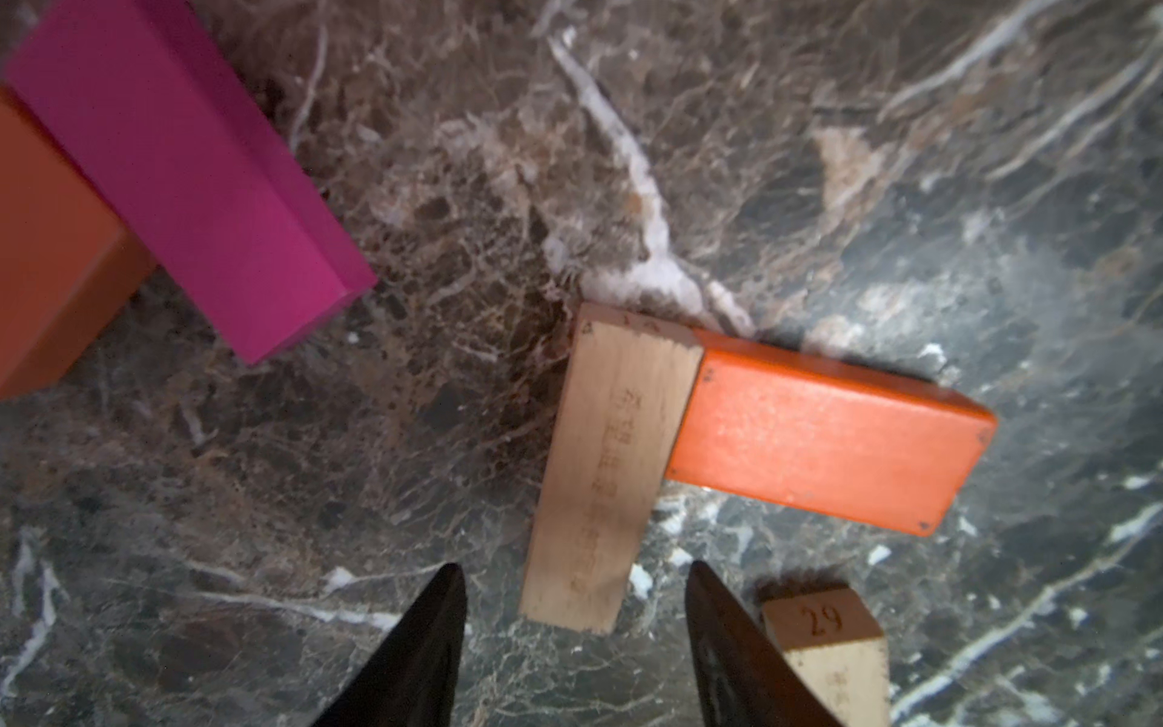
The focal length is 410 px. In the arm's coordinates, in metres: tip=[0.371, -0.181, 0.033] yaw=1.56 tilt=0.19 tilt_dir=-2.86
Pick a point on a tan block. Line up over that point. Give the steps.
Tan block: at (609, 466)
Spot straight below the gripper: (572, 572)
Error right in the image: about 0.009 m
Error up in the image: about 0.028 m
Image right, in the arm's axes = (cos(yaw), sin(yaw)) = (cos(1.56), sin(1.56)) = (0.011, 1.000)
Image up, in the arm's axes = (-sin(yaw), cos(yaw)) = (-1.000, 0.011)
Move = error right * image right + error up * image up = 0.009 * (0.011, 1.000) + 0.028 * (-1.000, 0.011) = (-0.028, 0.009) m
Target = tip + move = (0.371, -0.181) + (-0.028, 0.009) = (0.343, -0.172) m
Distance to move = sqrt((-0.028)^2 + 0.009^2) = 0.029 m
Lined up to begin with (within 0.02 m)? 0.029 >= 0.02, so no
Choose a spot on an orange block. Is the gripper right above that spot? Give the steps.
Orange block: at (825, 434)
Spot straight below the gripper: (572, 572)
Error right in the image: about 0.053 m
Error up in the image: about 0.037 m
Image right, in the arm's axes = (cos(yaw), sin(yaw)) = (cos(1.56), sin(1.56)) = (0.011, 1.000)
Image up, in the arm's axes = (-sin(yaw), cos(yaw)) = (-1.000, 0.011)
Move = error right * image right + error up * image up = 0.053 * (0.011, 1.000) + 0.037 * (-1.000, 0.011) = (-0.036, 0.053) m
Target = tip + move = (0.371, -0.181) + (-0.036, 0.053) = (0.335, -0.128) m
Distance to move = sqrt((-0.036)^2 + 0.053^2) = 0.064 m
Lined up (within 0.02 m)? 0.064 >= 0.02, so no
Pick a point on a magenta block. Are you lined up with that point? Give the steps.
Magenta block: at (183, 171)
Spot straight below the gripper: (572, 572)
Error right in the image: about -0.069 m
Error up in the image: about 0.084 m
Image right, in the arm's axes = (cos(yaw), sin(yaw)) = (cos(1.56), sin(1.56)) = (0.011, 1.000)
Image up, in the arm's axes = (-sin(yaw), cos(yaw)) = (-1.000, 0.011)
Move = error right * image right + error up * image up = -0.069 * (0.011, 1.000) + 0.084 * (-1.000, 0.011) = (-0.085, -0.068) m
Target = tip + move = (0.371, -0.181) + (-0.085, -0.068) = (0.286, -0.249) m
Distance to move = sqrt((-0.085)^2 + (-0.068)^2) = 0.109 m
Lined up (within 0.02 m)? 0.109 >= 0.02, so no
